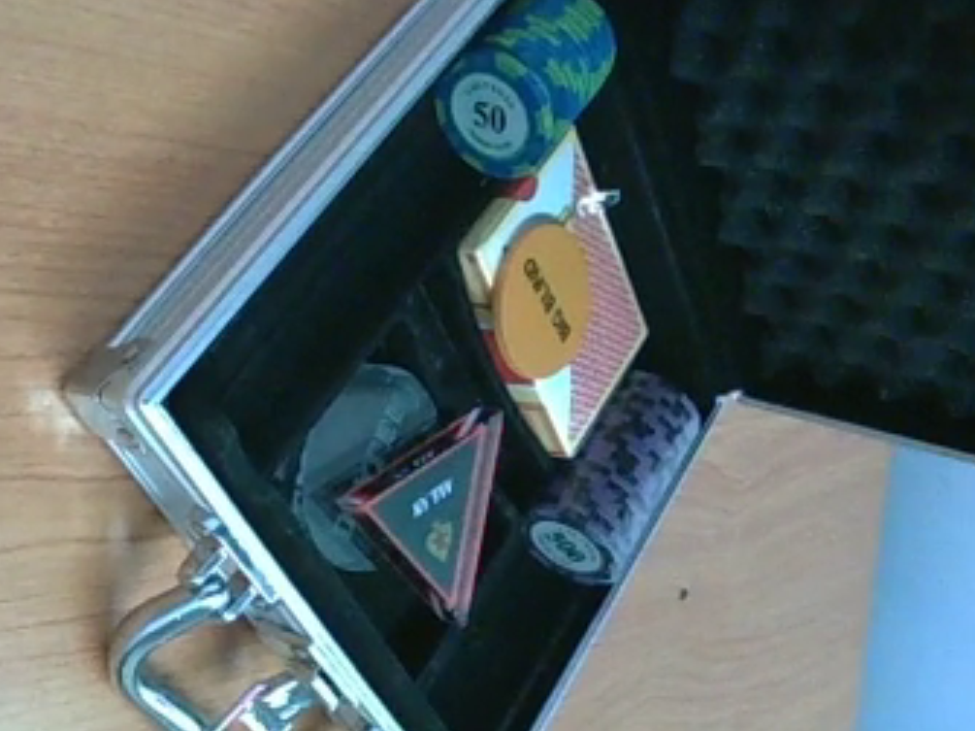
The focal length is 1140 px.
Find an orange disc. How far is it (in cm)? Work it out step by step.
Location: (539, 295)
Endpoints: (542, 216), (542, 377)
Size in pixels = 377 - 216 = 161 px
Real size: about 5.0 cm
Depth = focal length * real size / size in pixels = 1140 * 5.0 / 161 = 35.4 cm
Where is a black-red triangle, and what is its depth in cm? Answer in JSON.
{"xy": [429, 502], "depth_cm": 34.4}
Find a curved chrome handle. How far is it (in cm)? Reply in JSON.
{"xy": [211, 595], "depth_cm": 27.6}
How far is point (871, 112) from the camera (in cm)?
32.4
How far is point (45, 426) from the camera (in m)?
0.27
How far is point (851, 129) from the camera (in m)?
0.33
